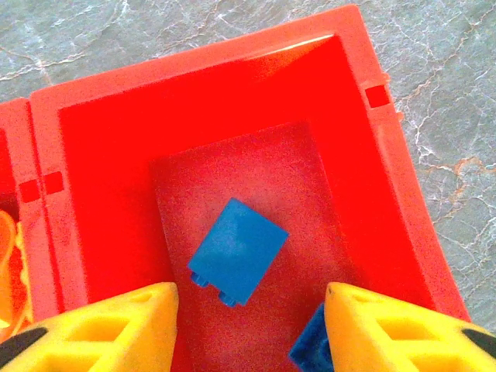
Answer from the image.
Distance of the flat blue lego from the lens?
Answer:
138mm
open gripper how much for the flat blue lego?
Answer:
31mm
